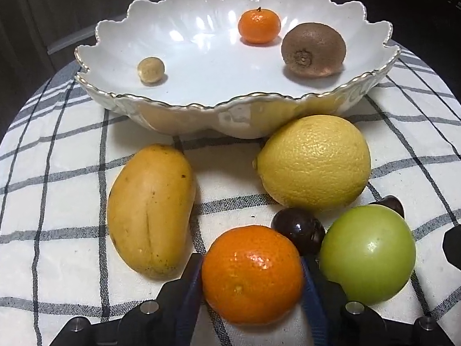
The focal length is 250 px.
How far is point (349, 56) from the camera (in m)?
0.207
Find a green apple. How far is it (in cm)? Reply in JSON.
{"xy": [368, 247], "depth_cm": 9.4}
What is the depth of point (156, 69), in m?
0.198
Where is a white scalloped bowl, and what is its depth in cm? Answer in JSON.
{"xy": [232, 87], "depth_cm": 20.5}
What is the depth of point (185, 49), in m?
0.247
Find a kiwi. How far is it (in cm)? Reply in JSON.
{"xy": [312, 48], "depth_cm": 17.5}
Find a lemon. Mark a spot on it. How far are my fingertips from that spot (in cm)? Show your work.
Where the fingertips would meet: pixel (251, 261), depth ≈ 13.1 cm
Lemon: pixel (315, 163), depth ≈ 11.5 cm
Forward = object depth - fingertip depth = 11.5 - 13.1 = -1.6 cm
Right of the fingertips ≈ 3.0 cm
Down from the fingertips ≈ -5.0 cm
Total distance = √(forward² + right² + down²) = √((-1.6)² + 3.0² + (-5.0)²) = 6.0 cm
